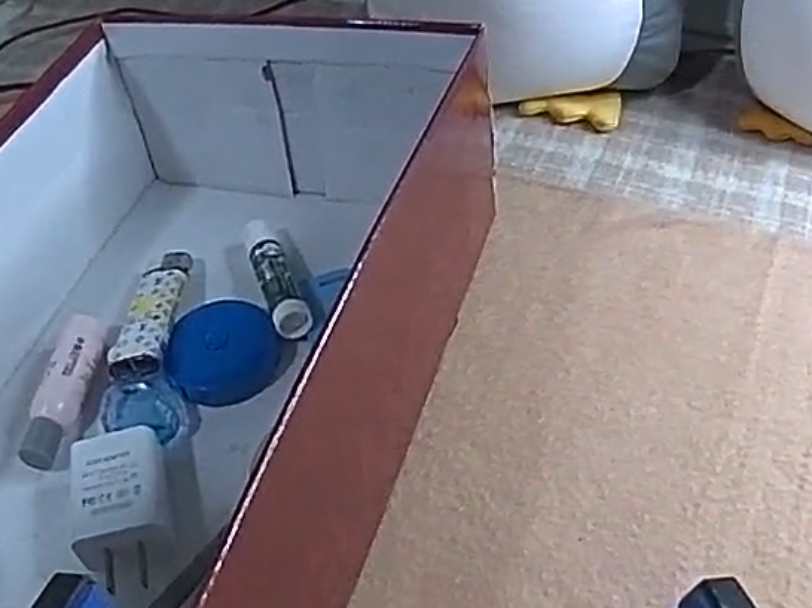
- Swinging the camera to the right, is the blue round lid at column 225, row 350 lost from view later or earlier than the middle of the current shot?
1. earlier 2. later
- 1
- Right or left: which direction should I push the blue round lid to widen its gap from the photo's centre line?
1. left 2. right
- 1
